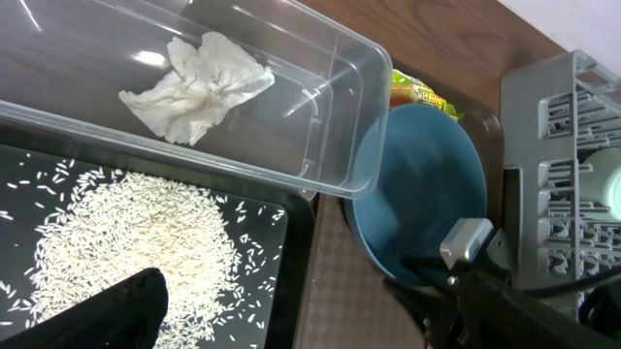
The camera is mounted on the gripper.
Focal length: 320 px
The gripper backs away from the rice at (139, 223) by moving to the right.
In the image, the sideways direction away from the white tissue for the gripper is right.
The vertical direction in the image that takes the gripper away from the white tissue is down.
